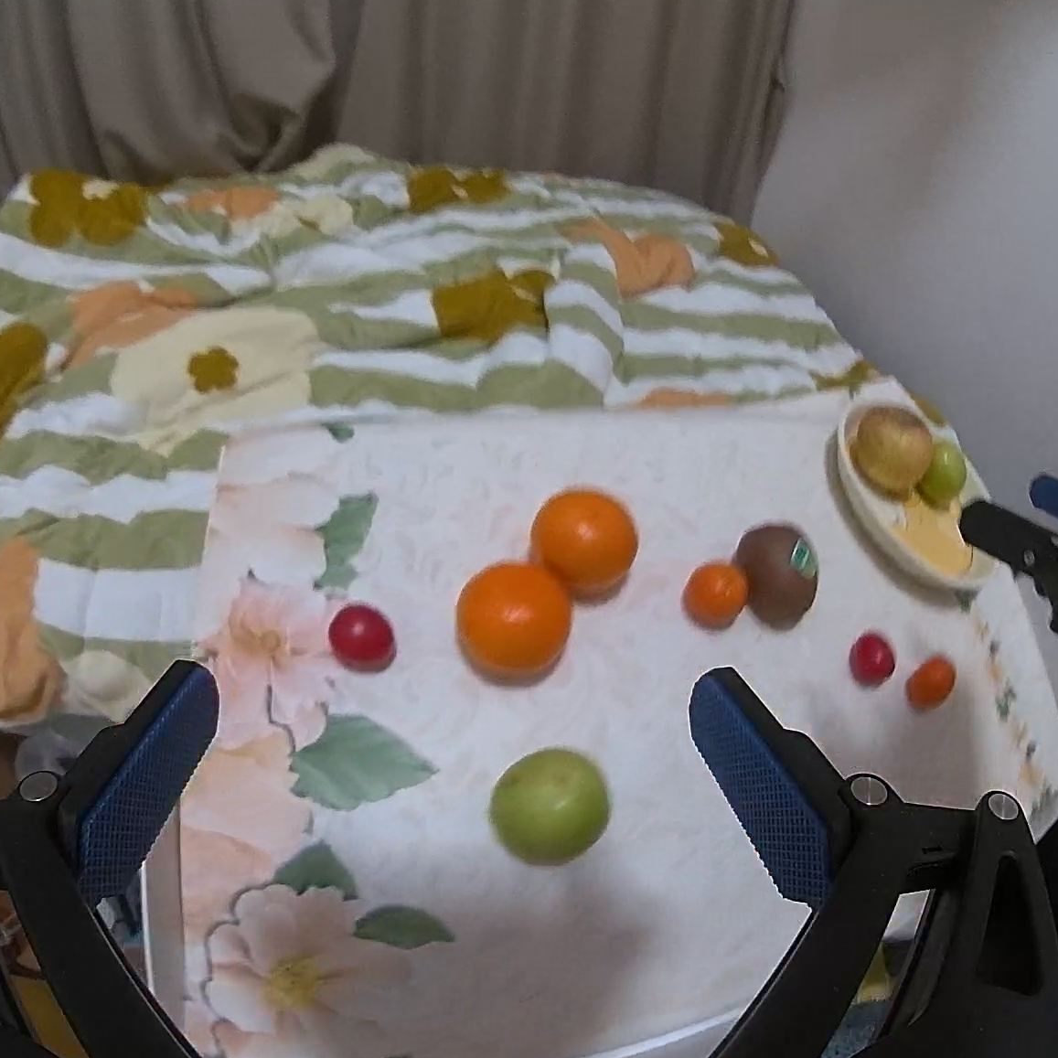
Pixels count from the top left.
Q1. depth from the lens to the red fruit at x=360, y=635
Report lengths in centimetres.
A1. 26.8 cm

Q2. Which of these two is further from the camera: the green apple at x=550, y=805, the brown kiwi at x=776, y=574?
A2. the brown kiwi

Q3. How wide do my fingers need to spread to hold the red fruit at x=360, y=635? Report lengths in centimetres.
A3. 3.3 cm

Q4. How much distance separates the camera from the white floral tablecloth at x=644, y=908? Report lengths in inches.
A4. 8.2 in

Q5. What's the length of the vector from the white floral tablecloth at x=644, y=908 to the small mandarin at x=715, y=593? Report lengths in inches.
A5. 6.8 in

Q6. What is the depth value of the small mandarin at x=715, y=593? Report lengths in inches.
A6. 11.3 in

